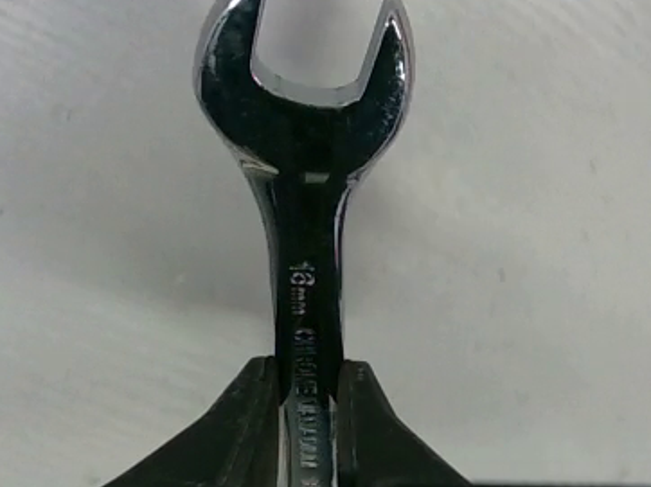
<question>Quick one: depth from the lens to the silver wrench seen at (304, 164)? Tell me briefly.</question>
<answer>Estimated at 11.2 centimeters.</answer>
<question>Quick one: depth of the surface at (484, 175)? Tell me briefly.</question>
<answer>Estimated at 15.1 centimeters.</answer>
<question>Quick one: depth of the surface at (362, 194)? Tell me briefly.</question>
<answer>Estimated at 15.1 centimeters.</answer>
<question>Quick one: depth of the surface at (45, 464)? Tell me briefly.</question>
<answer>Estimated at 17.6 centimeters.</answer>
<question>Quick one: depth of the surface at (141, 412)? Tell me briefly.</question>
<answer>Estimated at 17.1 centimeters.</answer>
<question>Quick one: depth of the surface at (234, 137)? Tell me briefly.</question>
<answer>Estimated at 11.0 centimeters.</answer>
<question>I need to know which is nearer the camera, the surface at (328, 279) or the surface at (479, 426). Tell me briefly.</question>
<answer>The surface at (328, 279), I think.</answer>
